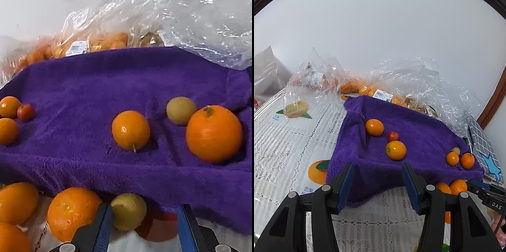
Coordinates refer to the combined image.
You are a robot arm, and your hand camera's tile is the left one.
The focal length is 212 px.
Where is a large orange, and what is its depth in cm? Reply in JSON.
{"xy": [214, 133], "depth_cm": 13.6}
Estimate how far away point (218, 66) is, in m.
0.214
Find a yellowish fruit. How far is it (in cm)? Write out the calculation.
Position in the image: (128, 211)
Edges: (126, 193), (133, 230)
Size in pixels = sqrt((133 - 126)**2 + (230 - 193)**2) = 38 px
Real size ~ 2.3 cm
Depth = focal length * real size / size in pixels = 212 * 2.3 / 38 = 12.8 cm
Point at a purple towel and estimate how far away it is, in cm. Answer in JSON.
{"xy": [106, 87], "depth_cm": 25.9}
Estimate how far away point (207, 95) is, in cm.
21.4
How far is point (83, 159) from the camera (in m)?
0.178
